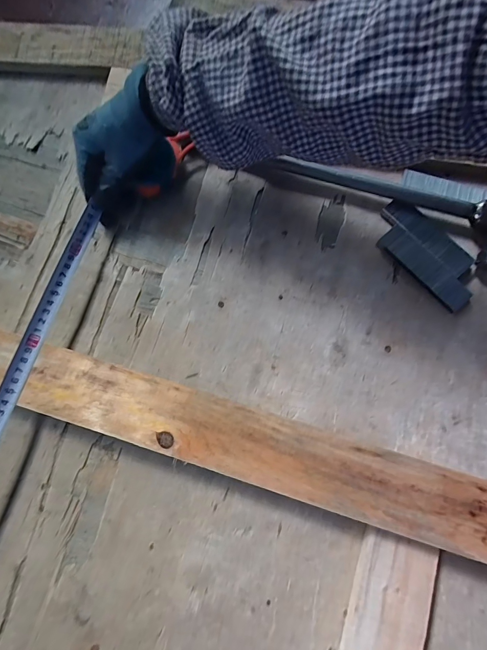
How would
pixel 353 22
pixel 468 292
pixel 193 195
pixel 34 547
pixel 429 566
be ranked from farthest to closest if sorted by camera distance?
1. pixel 193 195
2. pixel 468 292
3. pixel 34 547
4. pixel 429 566
5. pixel 353 22

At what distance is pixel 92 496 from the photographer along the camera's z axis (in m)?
0.319

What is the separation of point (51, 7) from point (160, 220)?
362 millimetres

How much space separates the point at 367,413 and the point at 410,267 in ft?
0.516

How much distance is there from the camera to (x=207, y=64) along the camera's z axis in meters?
0.268

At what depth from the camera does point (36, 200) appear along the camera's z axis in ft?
1.323

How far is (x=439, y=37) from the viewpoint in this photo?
0.634ft

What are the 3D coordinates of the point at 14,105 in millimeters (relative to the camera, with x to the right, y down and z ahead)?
(-280, -267, 430)

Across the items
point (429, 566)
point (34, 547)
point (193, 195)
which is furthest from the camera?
point (193, 195)

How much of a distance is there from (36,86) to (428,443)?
60.4 centimetres

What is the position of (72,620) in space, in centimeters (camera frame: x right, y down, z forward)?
(-14.7, 25.4, 29.0)

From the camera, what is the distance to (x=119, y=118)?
313 millimetres

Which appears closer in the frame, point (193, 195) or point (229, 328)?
point (229, 328)

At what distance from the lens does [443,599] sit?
284 mm

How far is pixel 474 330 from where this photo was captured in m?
0.348

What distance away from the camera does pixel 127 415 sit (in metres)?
0.309

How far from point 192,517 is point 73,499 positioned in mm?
113

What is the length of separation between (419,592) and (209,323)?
29.5cm

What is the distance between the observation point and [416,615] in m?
0.271

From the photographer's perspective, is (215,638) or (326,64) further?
(215,638)

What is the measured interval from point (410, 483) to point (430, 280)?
19.9cm

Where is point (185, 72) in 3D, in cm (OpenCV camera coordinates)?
(-4.5, -19.5, 27.4)

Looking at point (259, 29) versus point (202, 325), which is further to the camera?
point (202, 325)
